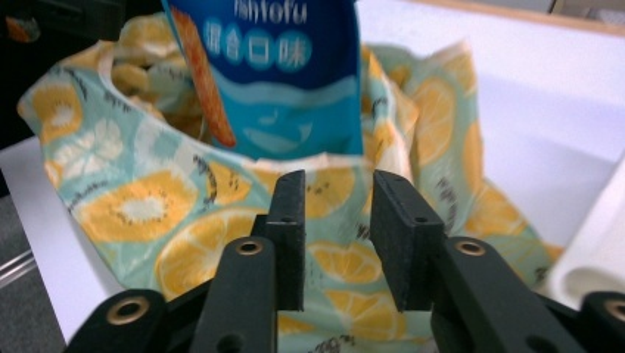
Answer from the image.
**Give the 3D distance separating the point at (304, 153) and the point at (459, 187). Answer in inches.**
3 in

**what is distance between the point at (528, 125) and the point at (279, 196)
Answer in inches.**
9 in

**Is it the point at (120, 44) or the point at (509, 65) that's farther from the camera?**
the point at (509, 65)

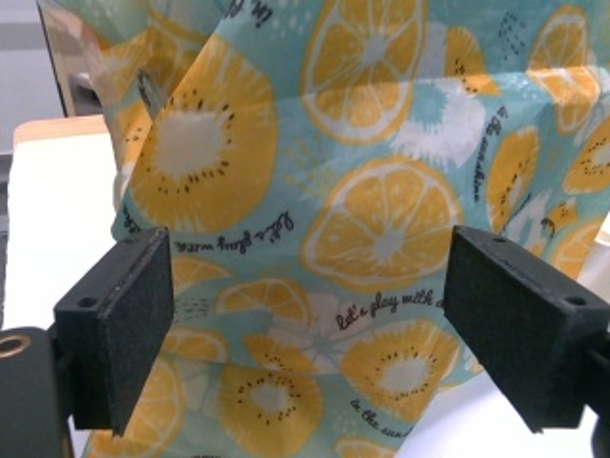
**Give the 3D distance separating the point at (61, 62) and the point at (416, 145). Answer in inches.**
58 in

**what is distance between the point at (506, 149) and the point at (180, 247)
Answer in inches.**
5 in

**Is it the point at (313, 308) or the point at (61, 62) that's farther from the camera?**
the point at (61, 62)

